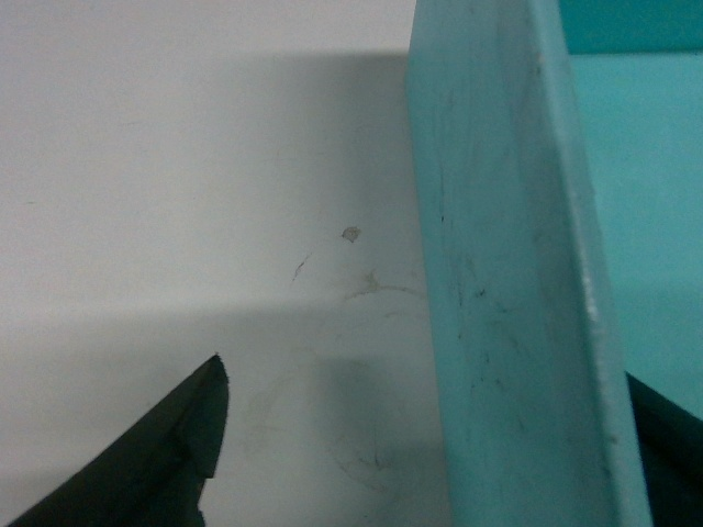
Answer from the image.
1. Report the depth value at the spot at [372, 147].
Looks like 150 mm.
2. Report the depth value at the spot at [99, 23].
Looks like 153 mm.
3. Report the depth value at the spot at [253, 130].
Looks like 147 mm.
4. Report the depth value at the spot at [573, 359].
Looks like 56 mm.
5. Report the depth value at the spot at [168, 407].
Looks like 79 mm.
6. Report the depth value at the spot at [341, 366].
Looks like 133 mm.
